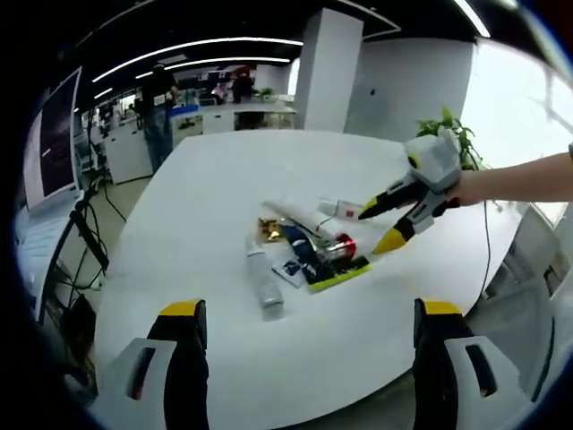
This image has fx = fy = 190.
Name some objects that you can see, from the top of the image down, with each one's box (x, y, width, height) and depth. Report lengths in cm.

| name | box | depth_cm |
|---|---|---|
| green potted plant | [260, 88, 15, 13] | 417.1 |
| white tube | [263, 201, 83, 40] | 33.3 |
| gold foil packet | [257, 219, 29, 24] | 33.9 |
| white tube | [245, 235, 39, 74] | 22.0 |

